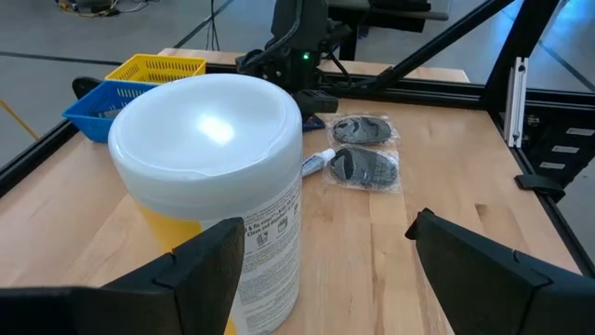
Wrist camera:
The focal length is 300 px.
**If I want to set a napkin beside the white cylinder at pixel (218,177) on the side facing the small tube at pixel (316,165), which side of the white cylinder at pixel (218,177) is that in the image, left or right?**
Right.

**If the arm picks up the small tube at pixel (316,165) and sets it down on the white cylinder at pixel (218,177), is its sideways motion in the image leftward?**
Yes.

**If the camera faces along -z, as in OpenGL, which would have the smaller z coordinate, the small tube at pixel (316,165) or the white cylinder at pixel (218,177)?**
The small tube.

